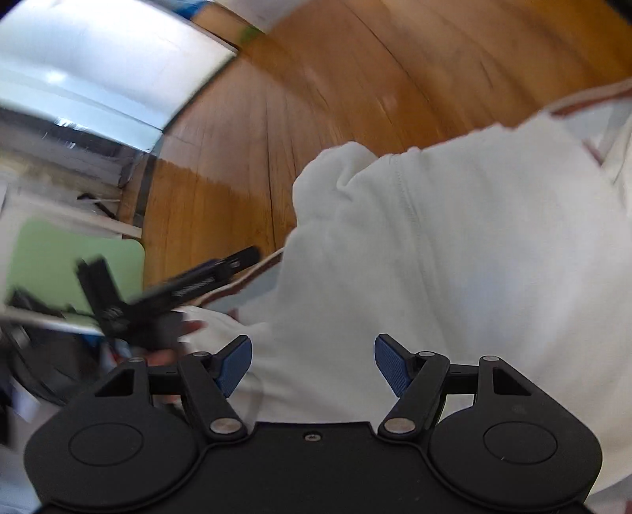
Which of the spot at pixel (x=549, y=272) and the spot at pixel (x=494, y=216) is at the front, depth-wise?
The closer one is the spot at pixel (x=549, y=272).
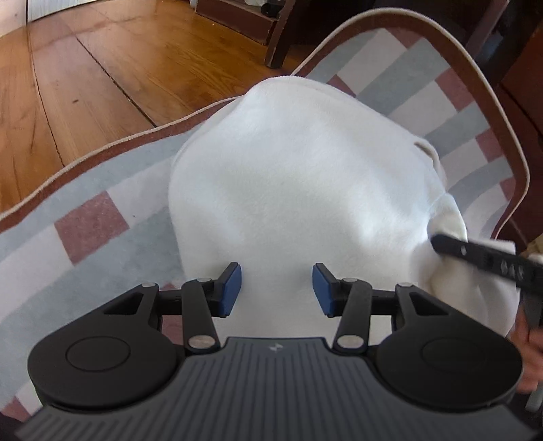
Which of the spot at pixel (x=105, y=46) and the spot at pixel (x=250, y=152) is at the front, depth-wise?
The closer one is the spot at pixel (x=250, y=152).
